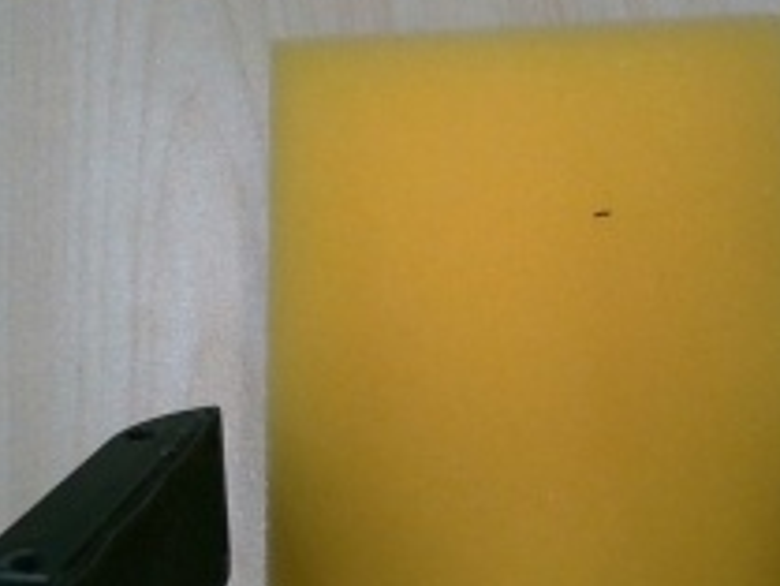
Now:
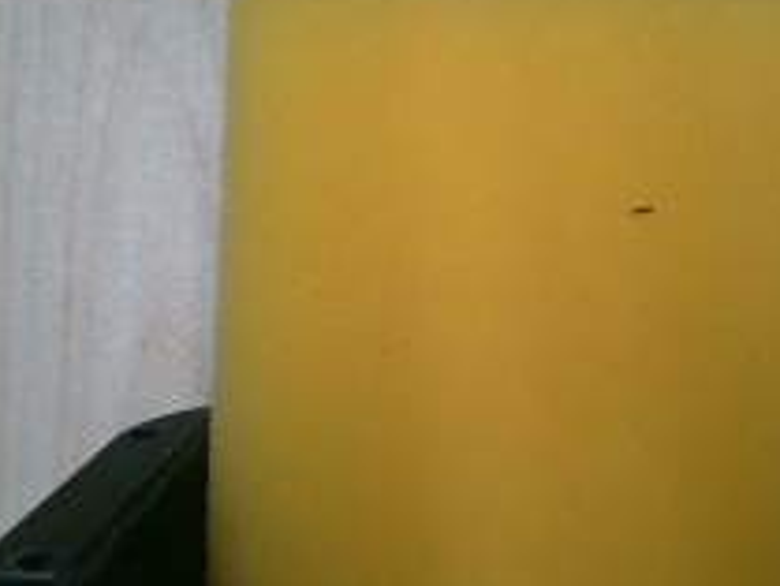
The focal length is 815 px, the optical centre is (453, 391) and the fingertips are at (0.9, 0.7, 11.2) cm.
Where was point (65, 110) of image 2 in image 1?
[130, 164]
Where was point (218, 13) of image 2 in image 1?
[255, 79]
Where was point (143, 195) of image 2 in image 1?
[196, 232]
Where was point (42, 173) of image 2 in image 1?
[112, 218]
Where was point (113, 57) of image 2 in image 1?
[168, 119]
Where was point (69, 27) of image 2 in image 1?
[131, 96]
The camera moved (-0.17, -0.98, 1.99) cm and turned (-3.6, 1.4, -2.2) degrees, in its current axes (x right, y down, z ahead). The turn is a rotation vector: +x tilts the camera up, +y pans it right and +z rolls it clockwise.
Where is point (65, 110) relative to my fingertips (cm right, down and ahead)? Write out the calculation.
In image 1: (130, 164)
Lens distortion: small
With the camera's turn undone = (130, 164) rotated by (3.6, -1.4, 2.2) degrees = (110, 92)
Shift in x = 110 - 65 = 45 px
Pixels from centre = 110 - 453 = -343 px
Depth = (focal length * move right - pixels from centre * move ahead) / shift = (815 * (-0.17) - (-343) * 1.99) / 45 = (-138.55 - (-682.57)) / 45 = 544.02 / 45 = 12.1 cm
Right of the camera = (x - centre x) * depth / focal length = (65 - 453) * 12.1 / 815 = -5.8 cm
Down from the camera = (y - centre y) * depth / focal length = (110 - 391) * 12.1 / 815 = -4.2 cm
From the fingertips = (right, down, depth) - fingertips = (-5.8, -4.2, 12.1) - (0.9, 0.7, 11.2) = (-6.7, -4.9, 0.9) cm
Between the fingers? no
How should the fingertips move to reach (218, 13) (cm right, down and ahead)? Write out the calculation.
In image 1: (255, 79)
Lens distortion: small
With the camera's turn undone = (255, 79) rotated by (3.6, -1.4, 2.2) degrees = (242, 8)
Shift in x = 242 - 218 = 24 px
Pixels from centre = 242 - 453 = -211 px
Depth = (focal length * move right - pixels from centre * move ahead) / shift = (815 * (-0.17) - (-211) * 1.99) / 24 = (-138.55 - (-419.89)) / 24 = 281.34 / 24 = 11.7 cm
Right of the camera = (x - centre x) * depth / focal length = (218 - 453) * 11.7 / 815 = -3.4 cm
Down from the camera = (y - centre y) * depth / focal length = (13 - 391) * 11.7 / 815 = -5.4 cm
From the fingertips = (right, down, depth) - fingertips = (-3.4, -5.4, 11.7) - (0.9, 0.7, 11.2) = (-4.3, -6.1, 0.5) cm
Between the fingers? no
